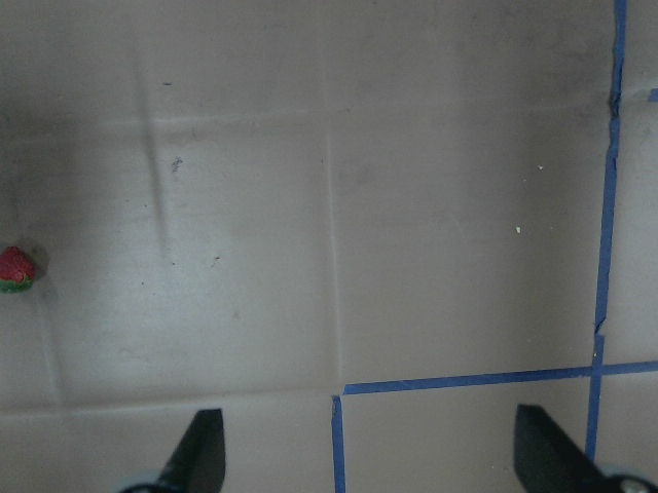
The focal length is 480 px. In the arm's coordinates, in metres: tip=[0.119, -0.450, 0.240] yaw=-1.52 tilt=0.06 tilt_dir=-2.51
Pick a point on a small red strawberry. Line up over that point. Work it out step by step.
Small red strawberry: pixel (16, 269)
Spot straight below the gripper: (338, 274)
Error right in the picture ≈ -0.253 m
Error up in the picture ≈ 0.013 m
Picture right, in the arm's axes = (cos(yaw), sin(yaw)) = (cos(-1.52), sin(-1.52)) = (0.051, -0.999)
Picture up, in the arm's axes = (-sin(yaw), cos(yaw)) = (0.999, 0.051)
Move = error right × picture right + error up × picture up = -0.253 × (0.051, -0.999) + 0.013 × (0.999, 0.051) = (0.000, 0.253) m
Target = tip + move = (0.119, -0.450) + (0.000, 0.253) = (0.119, -0.197) m
Distance to move = √(0.000² + 0.253²) = 0.253 m
Lined up before moving (within 0.02 m)? 0.253 ≥ 0.02, so no
